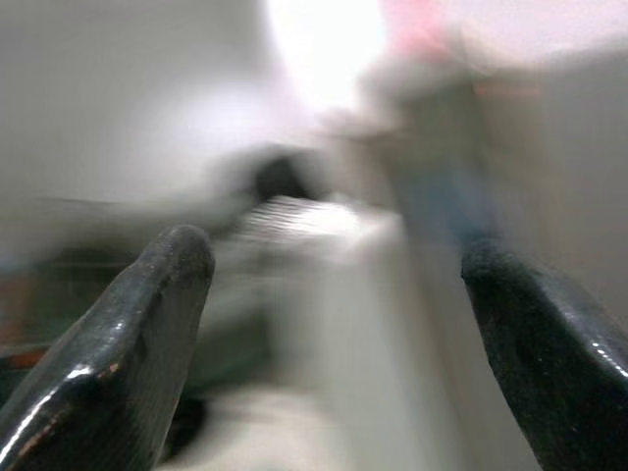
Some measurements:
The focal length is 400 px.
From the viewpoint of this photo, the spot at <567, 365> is 6 centimetres away.
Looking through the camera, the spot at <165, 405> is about 7 centimetres away.
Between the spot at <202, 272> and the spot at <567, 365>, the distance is 7 centimetres.
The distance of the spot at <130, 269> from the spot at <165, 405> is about 3 centimetres.
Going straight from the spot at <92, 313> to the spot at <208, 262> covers 3 centimetres.
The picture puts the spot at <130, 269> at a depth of 8 centimetres.
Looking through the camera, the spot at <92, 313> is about 7 centimetres away.
